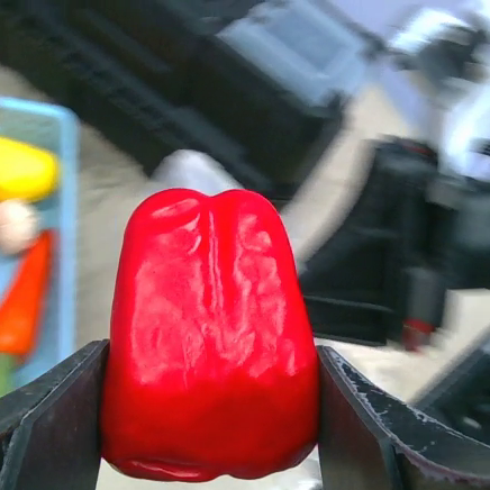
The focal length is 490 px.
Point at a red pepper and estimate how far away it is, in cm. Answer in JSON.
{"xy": [209, 384], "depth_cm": 12.0}
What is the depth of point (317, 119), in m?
0.41
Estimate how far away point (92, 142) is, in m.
0.56
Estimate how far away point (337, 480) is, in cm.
11.1
